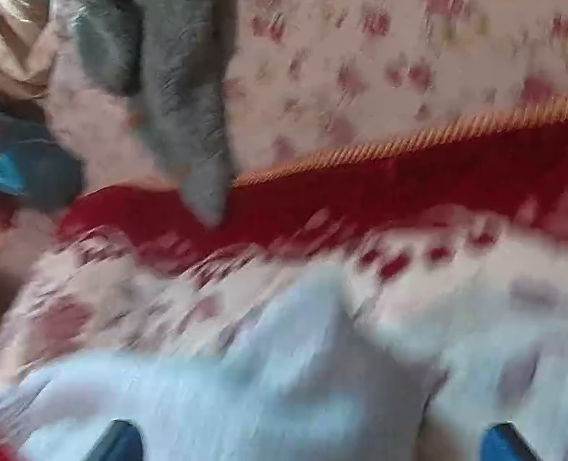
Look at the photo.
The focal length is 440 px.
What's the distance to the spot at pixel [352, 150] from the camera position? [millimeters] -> roughly 400 millimeters
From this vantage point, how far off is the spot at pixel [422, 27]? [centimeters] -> roughly 30.7 centimeters
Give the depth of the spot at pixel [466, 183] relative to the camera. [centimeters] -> roughly 31.3 centimeters
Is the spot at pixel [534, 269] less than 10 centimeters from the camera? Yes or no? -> no
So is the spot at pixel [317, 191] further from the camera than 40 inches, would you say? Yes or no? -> no
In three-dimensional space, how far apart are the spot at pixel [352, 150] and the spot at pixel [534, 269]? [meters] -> roughly 0.218 meters
